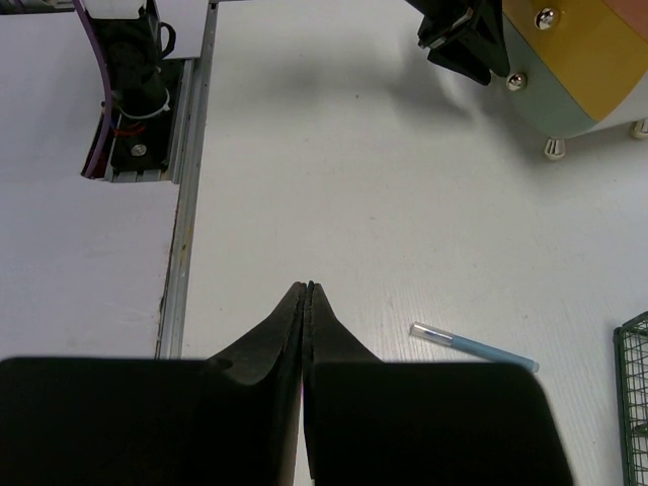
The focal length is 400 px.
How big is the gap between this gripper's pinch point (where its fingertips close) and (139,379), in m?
0.117

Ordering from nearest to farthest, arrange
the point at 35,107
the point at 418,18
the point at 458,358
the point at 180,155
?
the point at 458,358 → the point at 180,155 → the point at 35,107 → the point at 418,18

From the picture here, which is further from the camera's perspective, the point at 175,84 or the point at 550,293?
the point at 175,84

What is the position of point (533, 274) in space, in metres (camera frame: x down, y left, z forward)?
(0.027, -0.219, 0.414)

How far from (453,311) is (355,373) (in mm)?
389

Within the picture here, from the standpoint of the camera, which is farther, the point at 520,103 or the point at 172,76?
the point at 172,76

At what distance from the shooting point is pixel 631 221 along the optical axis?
1.452 ft

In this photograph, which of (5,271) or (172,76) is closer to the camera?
(5,271)

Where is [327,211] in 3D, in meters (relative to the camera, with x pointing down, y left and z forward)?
(-0.044, -0.004, 0.458)

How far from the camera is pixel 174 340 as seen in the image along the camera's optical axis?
15.30 inches

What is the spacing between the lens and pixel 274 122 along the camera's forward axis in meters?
0.528

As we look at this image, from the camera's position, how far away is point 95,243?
0.442 meters

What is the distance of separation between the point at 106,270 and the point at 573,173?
552 mm

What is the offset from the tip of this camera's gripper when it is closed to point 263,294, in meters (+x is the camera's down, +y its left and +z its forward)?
(0.030, 0.056, 0.261)

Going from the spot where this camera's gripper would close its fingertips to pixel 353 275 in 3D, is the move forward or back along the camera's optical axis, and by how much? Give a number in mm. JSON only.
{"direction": "forward", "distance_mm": 269}

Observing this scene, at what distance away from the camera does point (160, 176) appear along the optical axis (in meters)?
0.488

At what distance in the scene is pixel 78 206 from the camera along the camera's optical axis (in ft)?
1.536

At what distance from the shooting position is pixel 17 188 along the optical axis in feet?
1.581

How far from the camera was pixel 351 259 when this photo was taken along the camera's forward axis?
16.81 inches

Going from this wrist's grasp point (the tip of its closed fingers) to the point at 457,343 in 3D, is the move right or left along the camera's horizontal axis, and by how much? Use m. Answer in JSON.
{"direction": "right", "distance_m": 0.133}

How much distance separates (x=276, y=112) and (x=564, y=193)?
37.4 centimetres

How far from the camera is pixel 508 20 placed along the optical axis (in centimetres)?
46.4

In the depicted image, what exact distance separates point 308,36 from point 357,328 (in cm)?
47.0

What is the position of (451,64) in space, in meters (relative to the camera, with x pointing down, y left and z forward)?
(-0.220, -0.151, 0.470)

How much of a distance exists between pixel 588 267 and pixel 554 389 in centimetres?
14.1

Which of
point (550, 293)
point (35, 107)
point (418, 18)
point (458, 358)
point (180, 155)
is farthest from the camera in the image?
point (418, 18)

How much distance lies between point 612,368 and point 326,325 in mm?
390
